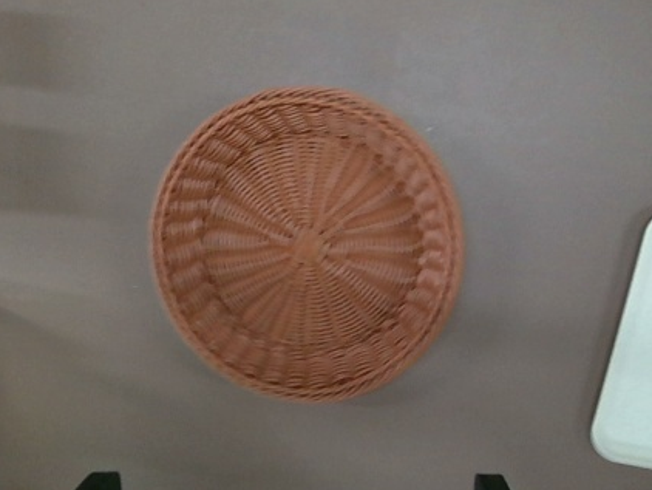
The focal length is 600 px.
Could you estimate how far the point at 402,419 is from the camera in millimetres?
619

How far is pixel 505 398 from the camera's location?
0.603m

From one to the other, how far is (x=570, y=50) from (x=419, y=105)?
147 mm

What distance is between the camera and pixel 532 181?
1.890 feet

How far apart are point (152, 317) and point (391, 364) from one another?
262 millimetres

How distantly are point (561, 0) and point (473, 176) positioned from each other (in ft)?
0.574

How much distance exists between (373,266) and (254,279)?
122 mm

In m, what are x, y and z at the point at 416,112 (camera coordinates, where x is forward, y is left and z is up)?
(0.583, -0.087, 0.126)

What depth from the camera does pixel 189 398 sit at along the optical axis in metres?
0.648

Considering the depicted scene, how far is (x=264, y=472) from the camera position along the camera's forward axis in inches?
25.46

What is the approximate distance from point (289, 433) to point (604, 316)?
0.348m

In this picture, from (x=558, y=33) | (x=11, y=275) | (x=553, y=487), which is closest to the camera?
(x=558, y=33)

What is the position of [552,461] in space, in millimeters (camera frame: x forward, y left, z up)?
(604, -238, -227)

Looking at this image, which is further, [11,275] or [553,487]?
[11,275]

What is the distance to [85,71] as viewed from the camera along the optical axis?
2.038ft

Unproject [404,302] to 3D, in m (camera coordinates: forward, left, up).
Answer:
(0.587, -0.077, -0.057)

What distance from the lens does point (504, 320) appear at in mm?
594

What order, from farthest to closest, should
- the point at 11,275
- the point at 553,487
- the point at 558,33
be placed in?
the point at 11,275 → the point at 553,487 → the point at 558,33

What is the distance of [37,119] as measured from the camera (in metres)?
0.633

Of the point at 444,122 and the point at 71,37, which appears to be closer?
the point at 444,122

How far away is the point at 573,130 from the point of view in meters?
0.567

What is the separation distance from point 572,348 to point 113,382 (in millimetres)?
489
